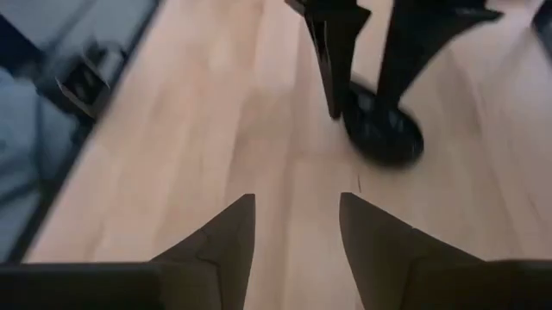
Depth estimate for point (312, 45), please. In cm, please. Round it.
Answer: Roughly 28 centimeters
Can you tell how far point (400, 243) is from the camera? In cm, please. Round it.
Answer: Roughly 7 centimeters
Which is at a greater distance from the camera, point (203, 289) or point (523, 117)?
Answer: Point (523, 117)
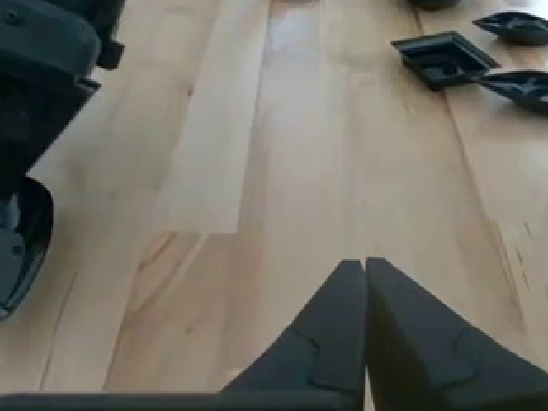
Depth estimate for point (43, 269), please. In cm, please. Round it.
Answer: Roughly 27 centimeters
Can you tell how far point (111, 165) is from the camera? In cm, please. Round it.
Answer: Roughly 33 centimeters
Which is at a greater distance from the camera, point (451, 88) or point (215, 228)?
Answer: Point (451, 88)
